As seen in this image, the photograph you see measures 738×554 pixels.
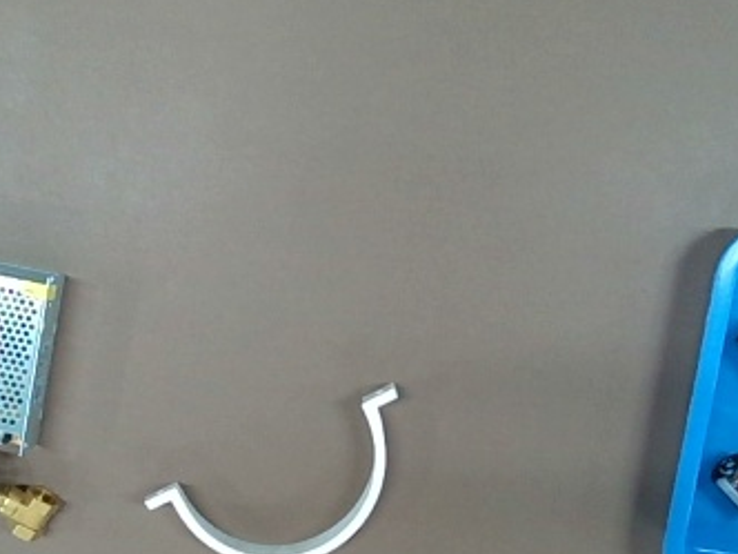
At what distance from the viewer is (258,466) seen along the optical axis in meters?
0.62

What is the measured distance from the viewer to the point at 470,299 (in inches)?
24.72

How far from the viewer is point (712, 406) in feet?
2.09

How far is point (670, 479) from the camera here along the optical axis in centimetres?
64.1

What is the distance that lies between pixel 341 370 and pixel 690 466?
9.87 inches

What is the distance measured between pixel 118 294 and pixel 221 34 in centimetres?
19.6

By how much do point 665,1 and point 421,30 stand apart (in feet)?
0.55

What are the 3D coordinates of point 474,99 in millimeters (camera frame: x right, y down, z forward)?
(72, -122, 623)

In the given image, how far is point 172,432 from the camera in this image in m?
0.62

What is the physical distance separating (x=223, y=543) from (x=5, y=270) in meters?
0.25

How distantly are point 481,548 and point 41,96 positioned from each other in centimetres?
45.8

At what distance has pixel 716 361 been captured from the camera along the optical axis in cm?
60.4

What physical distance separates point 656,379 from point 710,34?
24.0 centimetres

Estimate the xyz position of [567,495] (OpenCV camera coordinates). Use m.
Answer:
(0.146, 0.162, 0.637)

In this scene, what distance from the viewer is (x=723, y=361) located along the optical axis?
0.64m

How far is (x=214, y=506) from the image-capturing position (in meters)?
0.62

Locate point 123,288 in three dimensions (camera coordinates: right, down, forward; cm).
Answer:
(-17.8, 0.8, 61.5)

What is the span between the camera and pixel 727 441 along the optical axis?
640 mm
